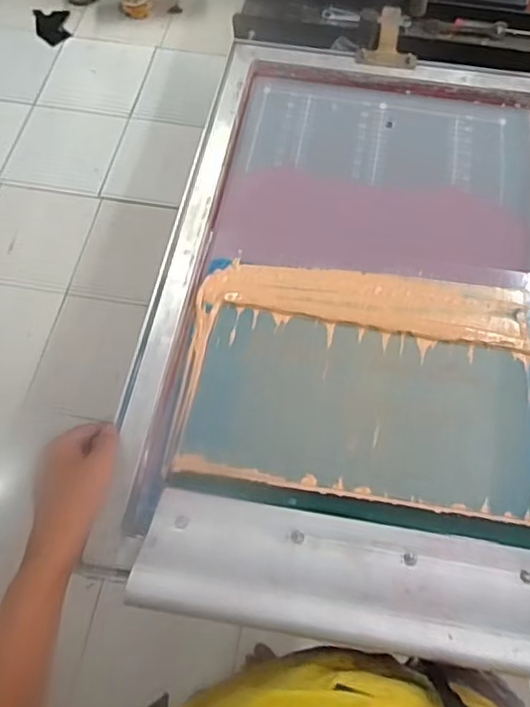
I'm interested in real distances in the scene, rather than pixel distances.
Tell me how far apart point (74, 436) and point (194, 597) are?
172mm

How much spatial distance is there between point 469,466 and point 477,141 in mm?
406

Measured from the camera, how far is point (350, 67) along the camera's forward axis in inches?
30.65

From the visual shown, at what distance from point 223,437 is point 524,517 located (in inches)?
11.48

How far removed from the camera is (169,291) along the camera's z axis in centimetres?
66.1

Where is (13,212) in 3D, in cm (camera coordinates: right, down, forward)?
(-66.2, -37.7, 165.3)

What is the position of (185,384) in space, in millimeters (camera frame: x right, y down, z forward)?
(-79, 28, 649)

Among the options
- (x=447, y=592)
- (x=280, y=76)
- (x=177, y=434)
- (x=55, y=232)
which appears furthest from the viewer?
(x=55, y=232)

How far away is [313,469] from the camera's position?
0.618 m

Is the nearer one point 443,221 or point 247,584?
point 247,584

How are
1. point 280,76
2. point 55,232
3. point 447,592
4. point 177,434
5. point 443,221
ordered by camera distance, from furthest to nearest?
point 55,232
point 280,76
point 443,221
point 177,434
point 447,592

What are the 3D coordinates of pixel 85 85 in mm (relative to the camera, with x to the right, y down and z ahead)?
(-550, -819, 1838)

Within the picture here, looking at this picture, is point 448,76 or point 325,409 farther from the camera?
point 448,76

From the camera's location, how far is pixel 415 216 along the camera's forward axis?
28.15 inches

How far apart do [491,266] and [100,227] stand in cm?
121.0

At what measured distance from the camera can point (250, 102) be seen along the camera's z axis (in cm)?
78.4

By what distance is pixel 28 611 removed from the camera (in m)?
0.501

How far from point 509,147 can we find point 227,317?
0.420 meters

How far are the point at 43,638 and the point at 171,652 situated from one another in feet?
1.836

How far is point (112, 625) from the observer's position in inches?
39.42

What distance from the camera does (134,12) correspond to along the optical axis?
185.2 cm

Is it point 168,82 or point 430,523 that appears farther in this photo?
point 168,82

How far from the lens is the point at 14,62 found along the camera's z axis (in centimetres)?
184.1
